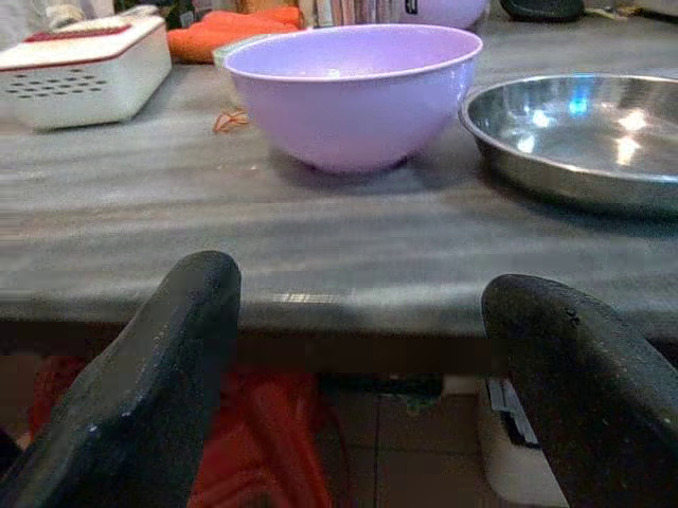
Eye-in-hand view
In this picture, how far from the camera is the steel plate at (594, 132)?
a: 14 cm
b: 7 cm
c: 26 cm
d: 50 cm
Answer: c: 26 cm
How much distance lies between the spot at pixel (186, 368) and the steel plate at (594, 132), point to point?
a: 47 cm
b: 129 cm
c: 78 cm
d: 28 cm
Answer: d: 28 cm
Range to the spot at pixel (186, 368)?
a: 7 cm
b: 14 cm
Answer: a: 7 cm
